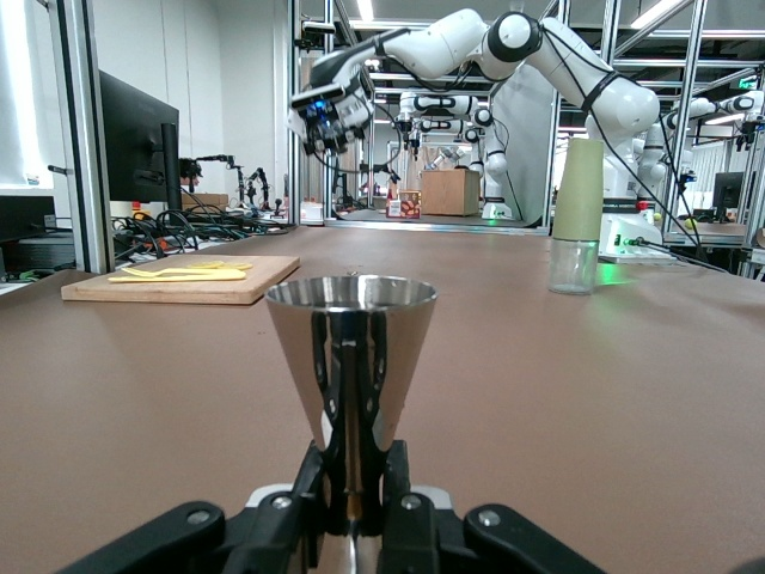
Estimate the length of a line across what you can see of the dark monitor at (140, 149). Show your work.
Actual span: about 31.6 cm
Edge pixels: (139, 90), (142, 201)
Apparent span = sqrt((142 - 139)^2 + (201 - 90)^2) = 111 px
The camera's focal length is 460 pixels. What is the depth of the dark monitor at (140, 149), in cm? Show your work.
Distance from the camera = focal length * actual span / apparent span = 460 * 31.6 / 111 = 131.0 cm
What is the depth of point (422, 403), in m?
0.320
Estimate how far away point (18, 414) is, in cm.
28.8
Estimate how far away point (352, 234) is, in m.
1.643
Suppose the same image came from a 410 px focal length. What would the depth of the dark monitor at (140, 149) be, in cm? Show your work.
Distance from the camera = focal length * actual span / apparent span = 410 * 31.6 / 111 = 116.7 cm
